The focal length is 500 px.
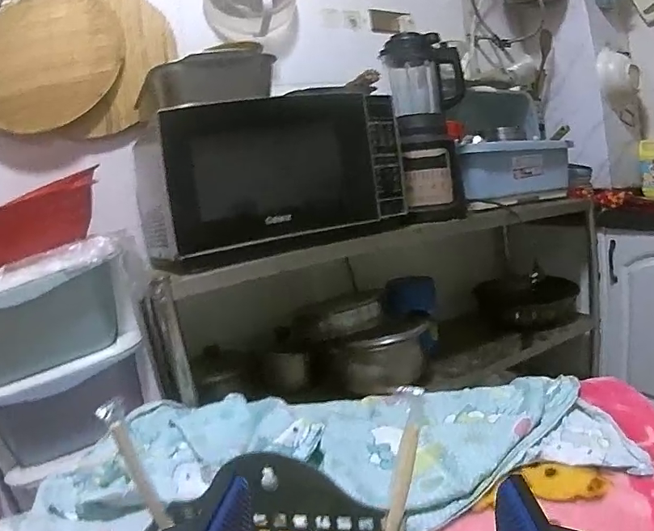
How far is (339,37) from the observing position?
4.327 feet

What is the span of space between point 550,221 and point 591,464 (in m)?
1.125

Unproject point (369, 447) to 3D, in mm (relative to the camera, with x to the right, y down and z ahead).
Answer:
(46, 197, 514)

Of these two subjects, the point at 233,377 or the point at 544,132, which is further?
the point at 544,132

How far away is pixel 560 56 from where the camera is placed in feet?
5.051

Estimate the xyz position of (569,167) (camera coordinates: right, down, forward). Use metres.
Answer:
(0.706, -0.318, 1.341)

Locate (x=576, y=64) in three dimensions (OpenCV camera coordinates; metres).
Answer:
(0.841, -0.751, 1.494)

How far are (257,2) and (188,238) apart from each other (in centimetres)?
68.1

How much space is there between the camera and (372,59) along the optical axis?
4.482 ft

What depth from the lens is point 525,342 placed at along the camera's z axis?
3.997 feet

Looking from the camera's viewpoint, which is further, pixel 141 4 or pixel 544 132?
pixel 544 132

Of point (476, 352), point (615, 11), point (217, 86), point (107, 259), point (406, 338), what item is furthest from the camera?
point (615, 11)

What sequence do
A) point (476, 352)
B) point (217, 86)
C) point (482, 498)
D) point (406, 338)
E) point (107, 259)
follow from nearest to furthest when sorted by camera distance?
point (482, 498) < point (107, 259) < point (217, 86) < point (406, 338) < point (476, 352)

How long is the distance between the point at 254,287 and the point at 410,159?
494 millimetres

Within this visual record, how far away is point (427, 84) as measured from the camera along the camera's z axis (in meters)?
1.058

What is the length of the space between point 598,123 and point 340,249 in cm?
115.9

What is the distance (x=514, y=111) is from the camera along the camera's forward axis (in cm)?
137.2

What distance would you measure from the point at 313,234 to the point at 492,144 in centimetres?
53.8

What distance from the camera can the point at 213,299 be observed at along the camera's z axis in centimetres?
119.4

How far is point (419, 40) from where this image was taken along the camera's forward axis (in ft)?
3.403

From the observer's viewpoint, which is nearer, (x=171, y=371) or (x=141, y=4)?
(x=171, y=371)

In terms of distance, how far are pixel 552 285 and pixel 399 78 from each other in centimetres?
75.5

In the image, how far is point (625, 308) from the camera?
1.254 m
